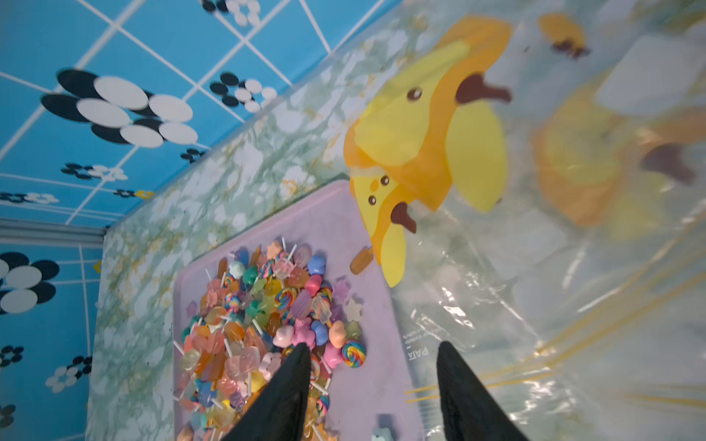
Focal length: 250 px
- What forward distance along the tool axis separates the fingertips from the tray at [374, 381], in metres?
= 0.081
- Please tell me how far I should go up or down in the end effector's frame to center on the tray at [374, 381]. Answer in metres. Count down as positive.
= 0.148
